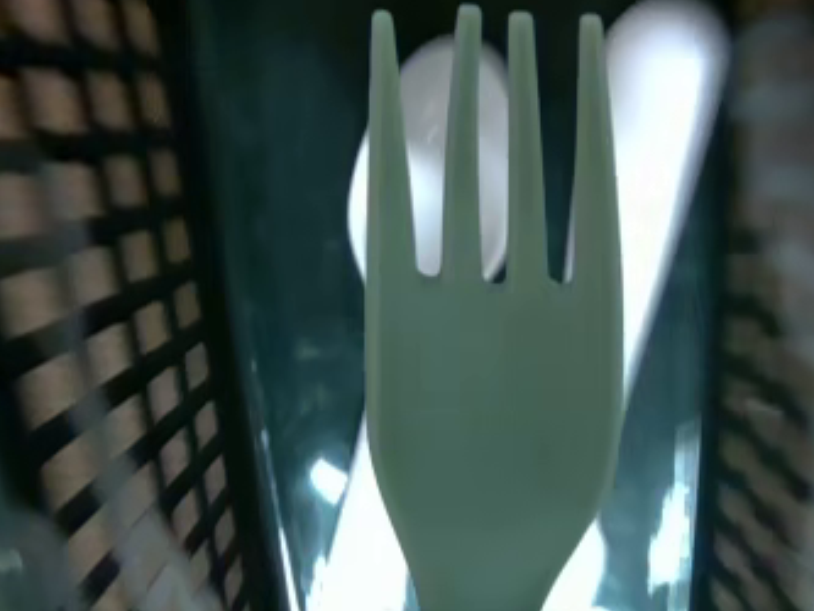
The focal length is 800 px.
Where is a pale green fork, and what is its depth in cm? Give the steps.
Pixel: (495, 355)
Endpoints: (367, 411), (619, 411)
Span in pixels = 619 − 367 = 252 px
True span ≈ 2.7 cm
Depth = focal length × true span / span in pixels = 800 × 2.7 / 252 = 8.6 cm
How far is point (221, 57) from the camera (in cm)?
14.6
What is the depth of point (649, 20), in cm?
14.2
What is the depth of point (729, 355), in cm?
16.0
